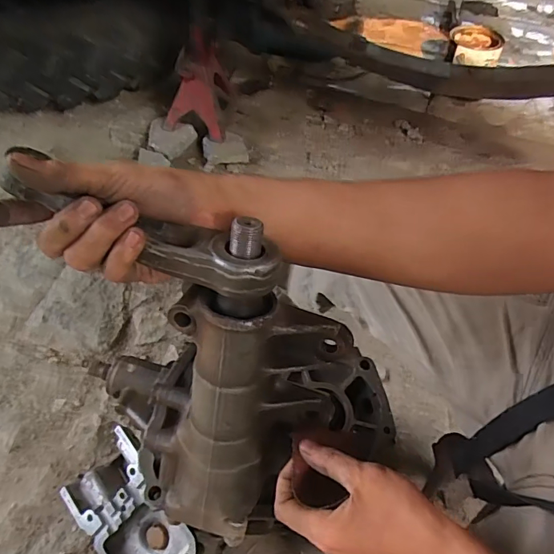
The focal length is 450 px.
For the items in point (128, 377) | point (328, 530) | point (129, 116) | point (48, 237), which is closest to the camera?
point (48, 237)

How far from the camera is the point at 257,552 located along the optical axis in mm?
626

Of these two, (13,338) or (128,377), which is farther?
(13,338)

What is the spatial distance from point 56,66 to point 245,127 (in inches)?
18.12

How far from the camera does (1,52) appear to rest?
1.052 m

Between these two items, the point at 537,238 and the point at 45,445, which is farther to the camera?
the point at 45,445

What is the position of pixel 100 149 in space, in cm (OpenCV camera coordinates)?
(-44.7, -32.1, 116.9)

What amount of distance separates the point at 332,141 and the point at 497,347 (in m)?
0.893

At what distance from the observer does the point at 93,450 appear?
72.6 centimetres

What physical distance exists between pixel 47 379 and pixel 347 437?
0.576 m

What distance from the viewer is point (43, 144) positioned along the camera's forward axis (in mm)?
1202

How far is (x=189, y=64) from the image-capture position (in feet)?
3.401

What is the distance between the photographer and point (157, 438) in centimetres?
39.6

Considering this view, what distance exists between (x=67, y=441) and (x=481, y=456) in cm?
62.6

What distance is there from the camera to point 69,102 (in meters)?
1.173

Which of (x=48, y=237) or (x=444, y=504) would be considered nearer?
(x=48, y=237)

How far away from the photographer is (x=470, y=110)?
1309 millimetres

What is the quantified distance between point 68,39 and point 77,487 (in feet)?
3.169

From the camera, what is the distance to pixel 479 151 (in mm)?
1194

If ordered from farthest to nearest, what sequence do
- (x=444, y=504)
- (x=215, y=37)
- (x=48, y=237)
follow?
(x=215, y=37) → (x=444, y=504) → (x=48, y=237)

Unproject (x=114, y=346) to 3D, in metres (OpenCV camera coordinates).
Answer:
(-0.301, 0.130, 0.847)

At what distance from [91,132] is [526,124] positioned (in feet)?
3.955

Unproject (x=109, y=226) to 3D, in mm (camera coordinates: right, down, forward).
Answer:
(-96, -29, 263)
